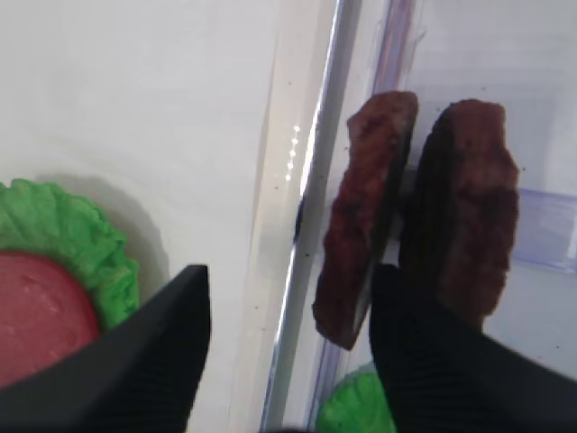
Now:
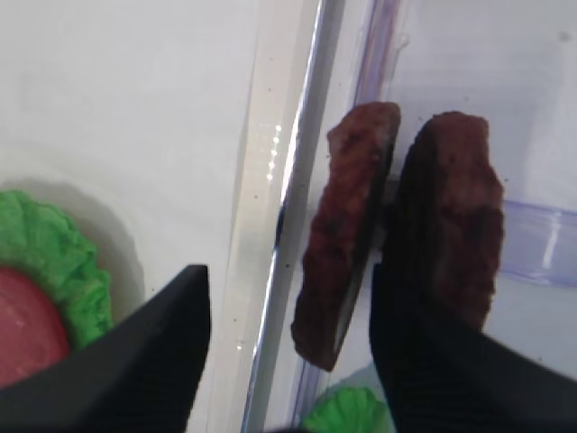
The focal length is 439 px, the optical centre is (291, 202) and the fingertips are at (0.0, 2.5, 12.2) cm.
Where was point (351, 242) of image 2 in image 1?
[370, 223]
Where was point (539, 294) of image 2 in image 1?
[559, 281]
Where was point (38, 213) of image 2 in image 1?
[70, 204]
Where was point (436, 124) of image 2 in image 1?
[454, 111]
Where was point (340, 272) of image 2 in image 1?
[359, 253]
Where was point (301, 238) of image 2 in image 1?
[320, 229]
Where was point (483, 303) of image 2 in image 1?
[498, 280]
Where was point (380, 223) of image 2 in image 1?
[397, 211]
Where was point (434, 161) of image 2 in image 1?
[451, 147]
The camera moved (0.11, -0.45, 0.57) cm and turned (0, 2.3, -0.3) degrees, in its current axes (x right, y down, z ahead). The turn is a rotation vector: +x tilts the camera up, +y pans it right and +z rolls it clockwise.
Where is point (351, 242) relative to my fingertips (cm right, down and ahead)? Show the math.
In image 1: (370, 223)
Lens distortion: small
With the camera's turn undone = (370, 223) rotated by (0, -2.3, 0.3) degrees = (352, 223)
Disparity in y = 223 - 242 = -19 px
Pixels from centre = 223 - 202 = 21 px
Depth = (focal length · move down - pixels from centre · move ahead) / disparity = (439 · (-0.45) - 21 · 0.57) / (-19) = (-197.55 - 11.97) / (-19) = -209.52 / (-19) = 11.0 cm
Right of the camera = (x - centre x) · depth / focal length = (351 - 291) · 11.0 / 439 = 1.5 cm
Down from the camera = (y - centre y) · depth / focal length = (242 - 202) · 11.0 / 439 = 1.0 cm
From the fingertips = (right, down, depth) - fingertips = (1.5, 1.0, 11.0) - (0.0, 2.5, 12.2) = (1.5, -1.5, -1.2) cm
Would the fingertips close on that exact spot? no
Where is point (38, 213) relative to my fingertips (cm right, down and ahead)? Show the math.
In image 1: (70, 204)
Lens distortion: small
With the camera's turn undone = (70, 204) rotated by (0, -2.3, 0.3) degrees = (47, 203)
Disparity in y = 203 - 213 = -10 px
Pixels from centre = 203 - 202 = 1 px
Depth = (focal length · move down - pixels from centre · move ahead) / disparity = (439 · (-0.45) - 1 · 0.57) / (-10) = (-197.55 - 0.57) / (-10) = -198.12 / (-10) = 19.8 cm
Right of the camera ≈ -11.2 cm
Down from the camera ≈ 0.5 cm
From the fingertips = (right, down, depth) - fingertips = (-11.2, 0.5, 19.8) - (0.0, 2.5, 12.2) = (-11.2, -2.0, 7.6) cm
Would the fingertips close on that exact spot? no
